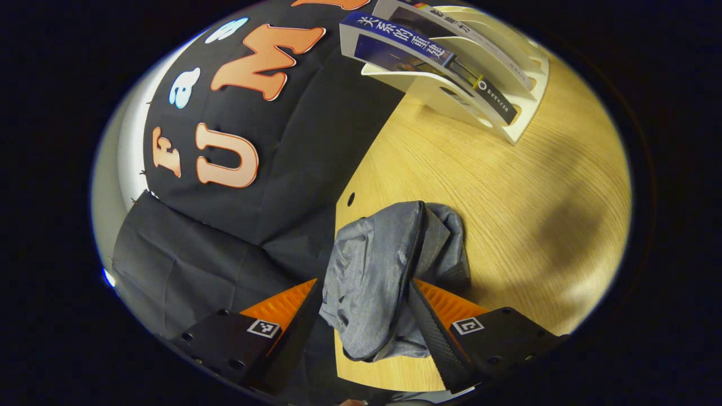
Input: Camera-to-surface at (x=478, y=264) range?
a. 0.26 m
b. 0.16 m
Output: b.
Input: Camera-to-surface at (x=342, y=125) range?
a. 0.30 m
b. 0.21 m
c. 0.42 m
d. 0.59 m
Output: d.
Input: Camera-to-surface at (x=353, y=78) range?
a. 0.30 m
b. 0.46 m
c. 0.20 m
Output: b.
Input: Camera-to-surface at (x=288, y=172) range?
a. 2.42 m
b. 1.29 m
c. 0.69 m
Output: c.
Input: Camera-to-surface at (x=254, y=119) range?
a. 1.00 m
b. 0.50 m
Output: b.
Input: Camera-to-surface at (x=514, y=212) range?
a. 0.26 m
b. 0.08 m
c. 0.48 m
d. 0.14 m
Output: d.
